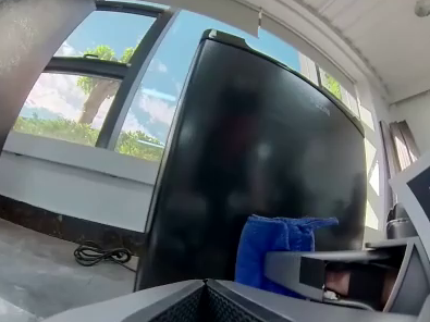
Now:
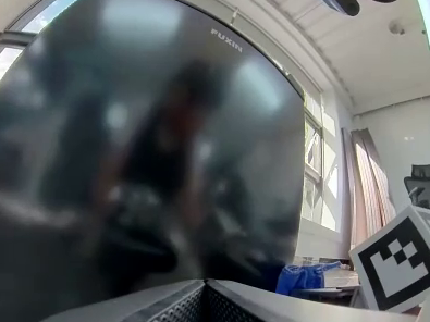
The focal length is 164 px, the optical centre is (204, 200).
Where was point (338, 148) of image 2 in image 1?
[377, 143]
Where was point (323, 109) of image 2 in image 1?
[359, 101]
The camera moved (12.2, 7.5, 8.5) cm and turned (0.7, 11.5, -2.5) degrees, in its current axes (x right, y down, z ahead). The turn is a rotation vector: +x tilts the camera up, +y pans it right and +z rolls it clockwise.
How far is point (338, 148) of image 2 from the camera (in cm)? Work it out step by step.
Match in image 1: (377, 143)
Lens distortion: too large to triangulate
Depth by eye: about 176.0 cm
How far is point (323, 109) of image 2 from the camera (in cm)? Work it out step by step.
Match in image 1: (359, 101)
Lens distortion: too large to triangulate
Depth by eye: about 199.2 cm
